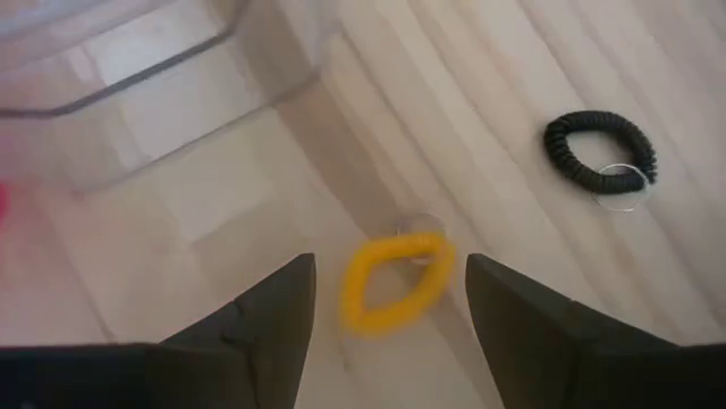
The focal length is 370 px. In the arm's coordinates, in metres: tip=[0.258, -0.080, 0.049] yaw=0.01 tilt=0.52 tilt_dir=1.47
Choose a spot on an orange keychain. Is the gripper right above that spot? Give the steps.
Orange keychain: at (371, 323)
Where the gripper would land: (375, 267)
Error right in the image: about -0.001 m
Error up in the image: about -0.023 m
Image right, in the arm's axes = (cos(yaw), sin(yaw)) = (cos(0.01), sin(0.01)) = (1.000, 0.010)
Image up, in the arm's axes = (-sin(yaw), cos(yaw)) = (-0.010, 1.000)
Move = error right * image right + error up * image up = -0.001 * (1.000, 0.010) + (-0.023) * (-0.010, 1.000) = (-0.001, -0.023) m
New position = tip + move = (0.258, -0.080) + (-0.001, -0.023) = (0.257, -0.103) m
Length of the move = sqrt((-0.001)^2 + (-0.023)^2) = 0.023 m
Lined up (within 0.02 m)? 0.023 >= 0.02, so no
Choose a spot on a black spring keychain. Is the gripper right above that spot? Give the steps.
Black spring keychain: at (583, 120)
Where the gripper would land: (375, 267)
Error right in the image: about 0.105 m
Error up in the image: about 0.072 m
Image right, in the arm's axes = (cos(yaw), sin(yaw)) = (cos(0.01), sin(0.01)) = (1.000, 0.010)
Image up, in the arm's axes = (-sin(yaw), cos(yaw)) = (-0.010, 1.000)
Move = error right * image right + error up * image up = 0.105 * (1.000, 0.010) + 0.072 * (-0.010, 1.000) = (0.104, 0.073) m
New position = tip + move = (0.258, -0.080) + (0.104, 0.073) = (0.362, -0.007) m
Length of the move = sqrt(0.104^2 + 0.073^2) = 0.127 m
Lined up (within 0.02 m)? 0.127 >= 0.02, so no
